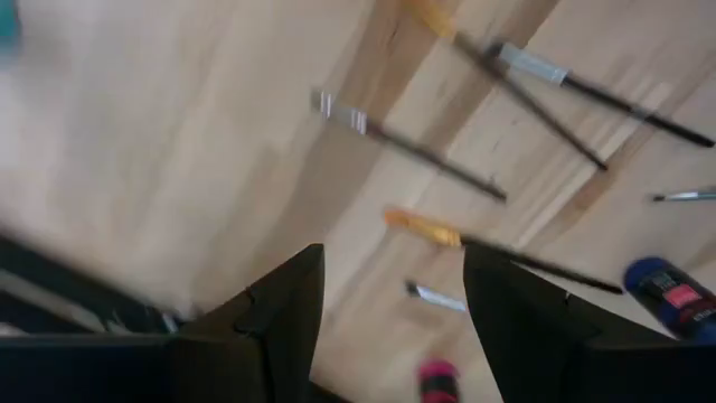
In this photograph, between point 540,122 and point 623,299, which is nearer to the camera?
point 540,122

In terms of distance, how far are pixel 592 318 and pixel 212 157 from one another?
23.5cm

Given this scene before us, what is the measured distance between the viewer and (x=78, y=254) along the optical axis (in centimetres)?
28.1

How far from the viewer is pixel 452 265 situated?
26.7 cm

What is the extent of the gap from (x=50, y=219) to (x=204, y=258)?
0.118 m

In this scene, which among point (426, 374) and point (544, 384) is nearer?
point (544, 384)

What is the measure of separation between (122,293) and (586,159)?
0.359 meters

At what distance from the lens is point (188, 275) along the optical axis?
0.283m

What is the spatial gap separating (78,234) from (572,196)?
360mm

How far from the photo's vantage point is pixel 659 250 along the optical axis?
0.830 ft

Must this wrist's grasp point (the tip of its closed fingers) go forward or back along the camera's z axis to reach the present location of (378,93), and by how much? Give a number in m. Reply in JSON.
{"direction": "forward", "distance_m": 0.112}

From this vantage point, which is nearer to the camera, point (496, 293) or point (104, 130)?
point (496, 293)

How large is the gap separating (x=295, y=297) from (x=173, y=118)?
206mm

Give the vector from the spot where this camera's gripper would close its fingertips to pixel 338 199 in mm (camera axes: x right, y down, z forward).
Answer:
(-25, -22, 142)

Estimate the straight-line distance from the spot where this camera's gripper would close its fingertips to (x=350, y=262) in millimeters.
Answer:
164

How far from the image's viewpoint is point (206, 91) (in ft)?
0.743

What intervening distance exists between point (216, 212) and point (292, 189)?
60 mm

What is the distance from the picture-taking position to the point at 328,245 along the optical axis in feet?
0.873

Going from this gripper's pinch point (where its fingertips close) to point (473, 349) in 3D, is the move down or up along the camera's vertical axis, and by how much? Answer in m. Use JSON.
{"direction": "down", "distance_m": 0.101}

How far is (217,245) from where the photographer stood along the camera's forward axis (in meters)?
0.271

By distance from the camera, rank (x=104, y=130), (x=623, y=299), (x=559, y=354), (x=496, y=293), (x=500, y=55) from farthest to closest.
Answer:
(x=623, y=299) → (x=104, y=130) → (x=500, y=55) → (x=496, y=293) → (x=559, y=354)

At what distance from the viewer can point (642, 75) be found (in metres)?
0.210

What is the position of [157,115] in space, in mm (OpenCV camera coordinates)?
(-132, -58, 234)

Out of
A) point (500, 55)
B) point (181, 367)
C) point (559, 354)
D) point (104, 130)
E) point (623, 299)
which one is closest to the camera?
point (181, 367)

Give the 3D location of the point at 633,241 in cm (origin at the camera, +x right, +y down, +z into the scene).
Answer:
(19.2, 2.6, 25.1)

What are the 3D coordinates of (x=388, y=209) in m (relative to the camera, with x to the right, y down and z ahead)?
(0.020, 0.004, 0.252)

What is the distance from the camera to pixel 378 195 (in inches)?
9.77
